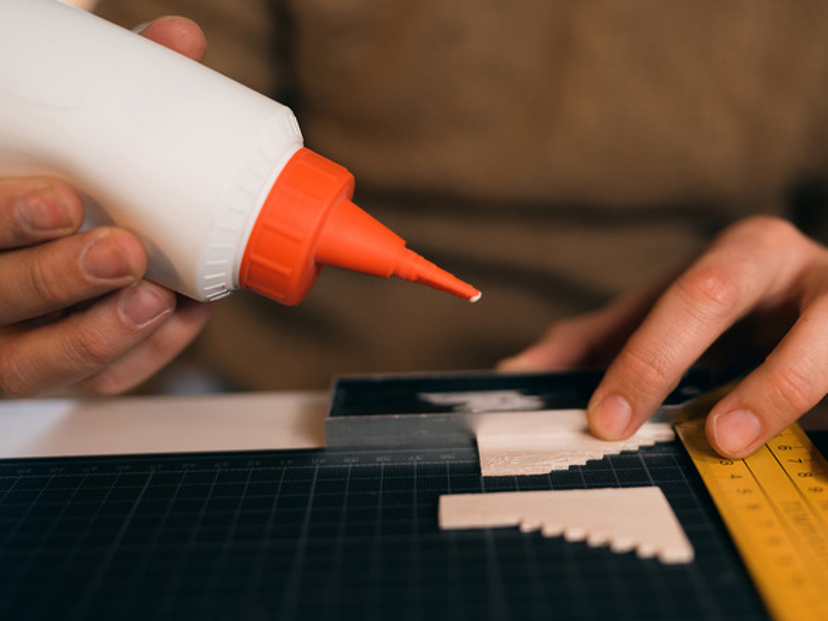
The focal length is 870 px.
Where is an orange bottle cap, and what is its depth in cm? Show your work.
Position in the image: (325, 237)
Endpoints: (257, 220), (478, 291)
Size in the image = √((478 − 257)² + (291 − 220)²) = 232 px
Actual size ≈ 6.5 cm
Depth = focal length × actual size / size in the image = 870 × 6.5 / 232 = 24.4 cm
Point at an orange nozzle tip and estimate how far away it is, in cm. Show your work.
Position in the image: (433, 277)
Endpoints: (400, 261), (481, 298)
Size in the image = √((481 − 400)² + (298 − 261)²) = 89 px
Actual size ≈ 2.7 cm
Depth = focal length × actual size / size in the image = 870 × 2.7 / 89 = 26.4 cm
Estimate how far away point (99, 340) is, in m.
0.283
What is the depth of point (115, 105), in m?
0.228
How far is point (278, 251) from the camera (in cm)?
24.0
